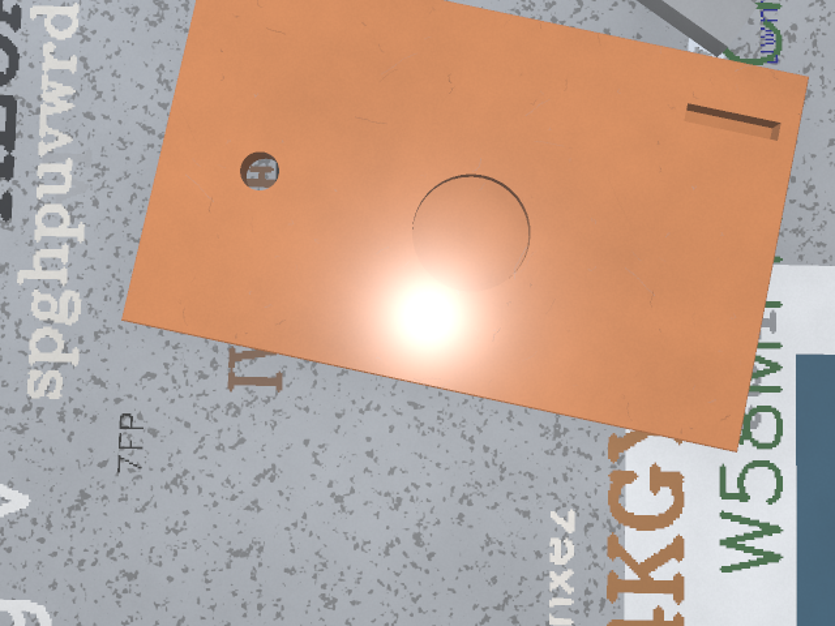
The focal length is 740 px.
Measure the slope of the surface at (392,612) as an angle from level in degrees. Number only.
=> 0
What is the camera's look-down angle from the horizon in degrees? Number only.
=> 87
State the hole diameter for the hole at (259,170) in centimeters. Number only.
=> 1.3
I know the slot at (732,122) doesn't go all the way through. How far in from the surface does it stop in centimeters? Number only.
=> 0.6
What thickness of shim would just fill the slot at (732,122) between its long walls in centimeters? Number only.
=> 0.6
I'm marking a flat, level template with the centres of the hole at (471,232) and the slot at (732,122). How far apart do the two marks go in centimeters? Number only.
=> 9.4
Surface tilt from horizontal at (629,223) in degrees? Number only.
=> 0
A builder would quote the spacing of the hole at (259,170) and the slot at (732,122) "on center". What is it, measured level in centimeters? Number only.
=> 15.8
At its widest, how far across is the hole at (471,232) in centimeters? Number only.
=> 3.9
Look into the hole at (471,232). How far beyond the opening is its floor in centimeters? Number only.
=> 0.4
